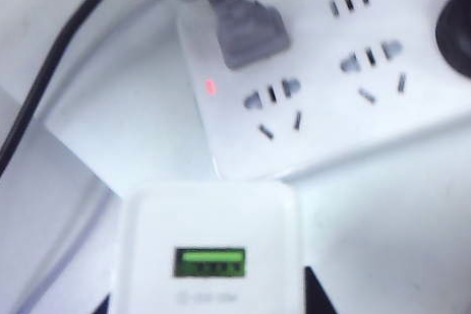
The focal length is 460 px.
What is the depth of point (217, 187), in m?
0.082
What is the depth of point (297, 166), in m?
0.179
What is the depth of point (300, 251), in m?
0.078
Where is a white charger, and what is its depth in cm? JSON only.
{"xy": [210, 270], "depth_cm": 7.7}
